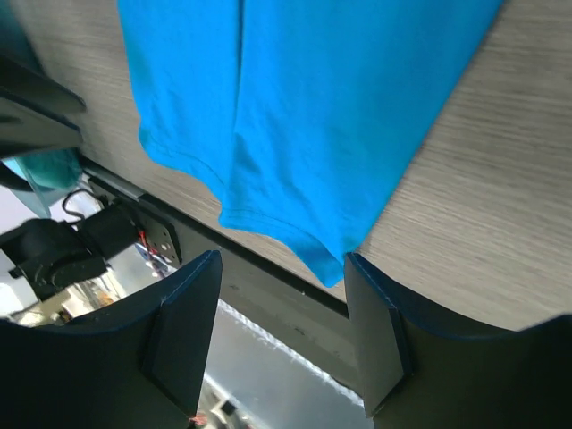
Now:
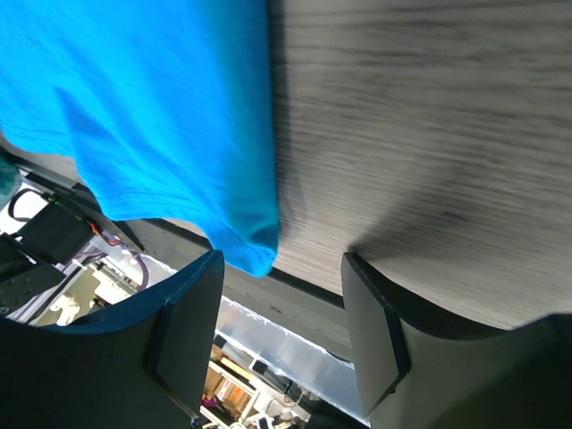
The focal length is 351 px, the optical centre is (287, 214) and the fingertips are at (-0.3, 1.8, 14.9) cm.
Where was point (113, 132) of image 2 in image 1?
[264, 170]
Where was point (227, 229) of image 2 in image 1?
[322, 248]
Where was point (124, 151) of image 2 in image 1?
[261, 182]
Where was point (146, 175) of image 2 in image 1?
[269, 201]
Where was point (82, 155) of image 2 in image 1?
[233, 178]
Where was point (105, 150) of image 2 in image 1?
[248, 179]
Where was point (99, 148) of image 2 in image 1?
[245, 177]
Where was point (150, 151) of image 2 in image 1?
[291, 187]
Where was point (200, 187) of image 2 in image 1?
[317, 215]
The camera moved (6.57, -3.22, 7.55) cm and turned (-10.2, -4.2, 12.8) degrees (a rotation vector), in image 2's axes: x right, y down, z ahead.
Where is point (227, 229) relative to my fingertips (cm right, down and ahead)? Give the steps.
Same point in image 1: (322, 248)
Lens distortion: small
Without the rotation = (322, 248) rotated by (10.2, 4.2, -12.8) degrees = (348, 174)
Parallax in x = 348 − 227 = 121 px
Pixels from centre = 348 − 287 = 61 px
Depth = (focal length × move right − pixels from centre × move ahead) ÷ parallax = (351 × 6.57 − 61 × 7.55) ÷ 121 = (2306.07 − 460.55) ÷ 121 = 1845.52 ÷ 121 = 15.3 cm
Right of the camera = (x − centre x) × depth ÷ focal length = (227 − 287) × 15.3 ÷ 351 = -2.6 cm
Down from the camera = (y − centre y) × depth ÷ focal length = (229 − 214) × 15.3 ÷ 351 = 0.7 cm
From the fingertips = (right, down, depth) − fingertips = (-2.6, 0.7, 15.3) − (-0.3, 1.8, 14.9) = (-2.3, -1.1, 0.4) cm
Between the fingers? maybe
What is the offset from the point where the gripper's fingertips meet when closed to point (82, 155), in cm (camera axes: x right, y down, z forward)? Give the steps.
Same point in image 1: (233, 178)
Lens distortion: small
Without the rotation = (233, 178) rotated by (10.2, 4.2, -12.8) degrees = (244, 125)
Parallax in x = 244 − 82 = 162 px
Pixels from centre = 244 − 287 = -43 px
Depth = (focal length × move right − pixels from centre × move ahead) ÷ parallax = (351 × 6.57 − (-43) × 7.55) ÷ 162 = (2306.07 − (-324.65)) ÷ 162 = 2630.72 ÷ 162 = 16.2 cm
Right of the camera = (x − centre x) × depth ÷ focal length = (82 − 287) × 16.2 ÷ 351 = -9.5 cm
Down from the camera = (y − centre y) × depth ÷ focal length = (155 − 214) × 16.2 ÷ 351 = -2.7 cm
From the fingertips = (right, down, depth) − fingertips = (-9.5, -2.7, 16.2) − (-0.3, 1.8, 14.9) = (-9.2, -4.5, 1.3) cm
Between the fingers? no
